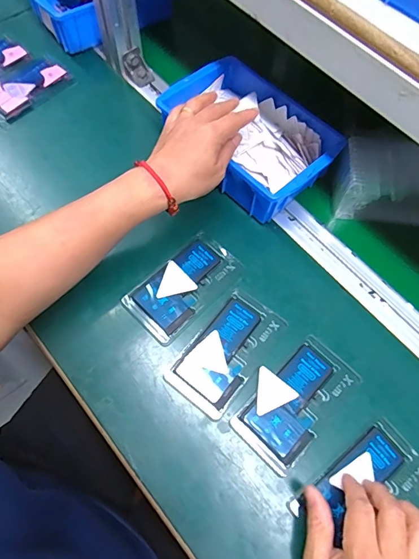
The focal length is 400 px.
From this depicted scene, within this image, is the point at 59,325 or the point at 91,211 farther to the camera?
the point at 59,325

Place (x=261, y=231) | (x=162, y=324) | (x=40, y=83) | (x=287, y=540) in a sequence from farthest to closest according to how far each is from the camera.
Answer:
1. (x=40, y=83)
2. (x=261, y=231)
3. (x=162, y=324)
4. (x=287, y=540)

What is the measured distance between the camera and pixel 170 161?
39.5 cm

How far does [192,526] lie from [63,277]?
0.257 meters

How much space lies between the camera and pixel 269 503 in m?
0.371

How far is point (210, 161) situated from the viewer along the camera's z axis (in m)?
0.400

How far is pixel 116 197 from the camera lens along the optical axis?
1.259 feet

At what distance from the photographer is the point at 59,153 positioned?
52.4 centimetres

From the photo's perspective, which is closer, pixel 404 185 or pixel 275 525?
pixel 275 525

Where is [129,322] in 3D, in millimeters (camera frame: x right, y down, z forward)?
(-87, 46, 435)

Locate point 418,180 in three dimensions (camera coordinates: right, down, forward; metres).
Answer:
(0.230, -0.109, 0.445)

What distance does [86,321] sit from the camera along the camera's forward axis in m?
0.439

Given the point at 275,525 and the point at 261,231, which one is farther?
the point at 261,231

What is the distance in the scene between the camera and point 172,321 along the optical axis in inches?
17.03

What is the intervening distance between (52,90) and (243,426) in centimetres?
50.7

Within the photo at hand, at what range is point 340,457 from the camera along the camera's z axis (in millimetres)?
383

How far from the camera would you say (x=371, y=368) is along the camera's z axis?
0.423 m

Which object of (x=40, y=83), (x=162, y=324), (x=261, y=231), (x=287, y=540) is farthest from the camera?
(x=40, y=83)

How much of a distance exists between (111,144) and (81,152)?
0.136 ft

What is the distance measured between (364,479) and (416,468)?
2.11 inches

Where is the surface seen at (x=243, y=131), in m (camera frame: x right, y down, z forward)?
(0.041, -0.179, 0.488)

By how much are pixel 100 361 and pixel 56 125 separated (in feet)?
1.072

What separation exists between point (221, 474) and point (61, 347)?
0.204m
